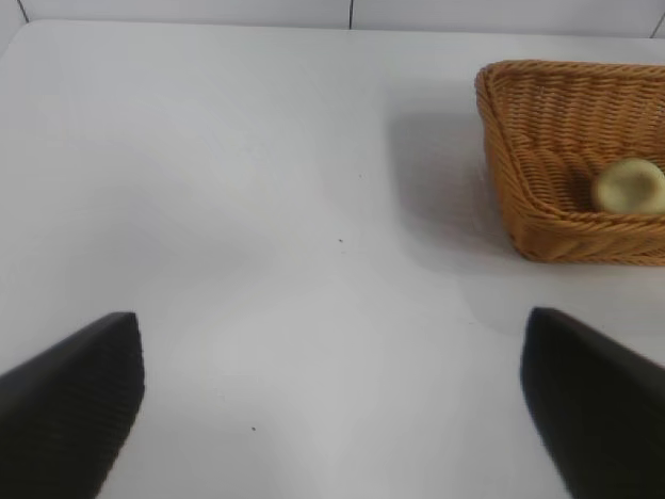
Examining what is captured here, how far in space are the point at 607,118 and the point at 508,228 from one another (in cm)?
17.6

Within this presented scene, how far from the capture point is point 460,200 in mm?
501

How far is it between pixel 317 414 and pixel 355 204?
0.642 ft

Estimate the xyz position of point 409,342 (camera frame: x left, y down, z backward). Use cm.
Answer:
(-5.7, 6.9, -41.0)

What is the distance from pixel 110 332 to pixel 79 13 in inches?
26.66

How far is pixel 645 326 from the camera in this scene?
42.8cm

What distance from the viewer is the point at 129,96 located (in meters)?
0.571

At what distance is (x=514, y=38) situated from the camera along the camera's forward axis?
2.217 ft

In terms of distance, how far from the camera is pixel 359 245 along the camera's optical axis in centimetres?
46.5

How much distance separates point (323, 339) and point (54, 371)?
1.060 feet

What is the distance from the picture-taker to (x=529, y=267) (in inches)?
18.06

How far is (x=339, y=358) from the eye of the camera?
39.9 cm

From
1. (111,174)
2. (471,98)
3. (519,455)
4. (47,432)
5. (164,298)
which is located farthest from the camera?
(471,98)

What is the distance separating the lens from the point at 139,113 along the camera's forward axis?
55.5 centimetres

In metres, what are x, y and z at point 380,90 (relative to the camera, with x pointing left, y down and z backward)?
(-0.053, -0.174, -0.598)

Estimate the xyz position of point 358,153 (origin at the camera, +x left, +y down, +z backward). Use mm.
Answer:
(-25, -94, -534)

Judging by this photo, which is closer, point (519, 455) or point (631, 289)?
point (519, 455)

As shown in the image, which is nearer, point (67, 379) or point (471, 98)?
point (67, 379)

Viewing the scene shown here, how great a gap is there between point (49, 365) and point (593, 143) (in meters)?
0.558

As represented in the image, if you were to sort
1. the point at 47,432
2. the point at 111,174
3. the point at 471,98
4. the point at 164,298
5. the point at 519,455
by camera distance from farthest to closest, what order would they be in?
the point at 471,98 > the point at 111,174 > the point at 164,298 > the point at 519,455 > the point at 47,432

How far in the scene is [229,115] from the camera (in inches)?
22.07

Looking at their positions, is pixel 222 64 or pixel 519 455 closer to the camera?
pixel 519 455

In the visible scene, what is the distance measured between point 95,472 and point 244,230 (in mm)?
370
